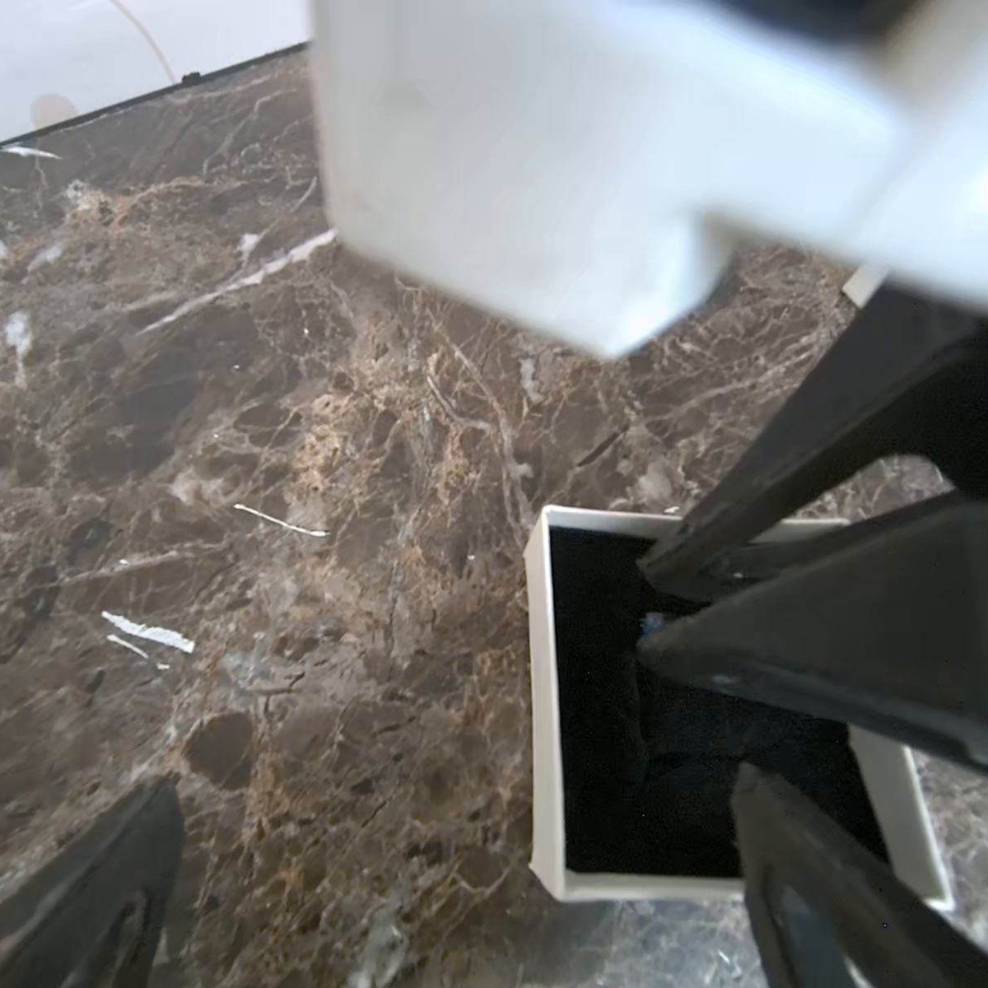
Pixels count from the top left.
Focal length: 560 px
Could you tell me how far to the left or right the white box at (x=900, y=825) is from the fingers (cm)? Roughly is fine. 9 to the right
